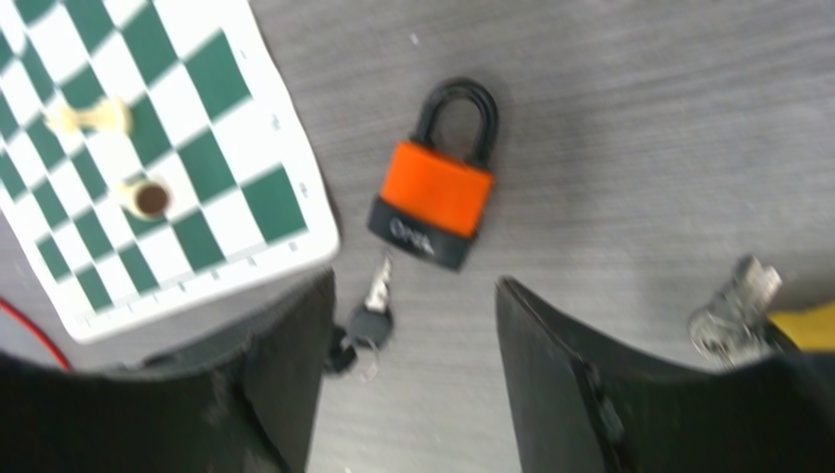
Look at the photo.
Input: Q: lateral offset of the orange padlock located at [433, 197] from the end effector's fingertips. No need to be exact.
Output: right by 8 millimetres
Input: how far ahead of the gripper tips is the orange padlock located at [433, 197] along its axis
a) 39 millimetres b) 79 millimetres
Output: a) 39 millimetres
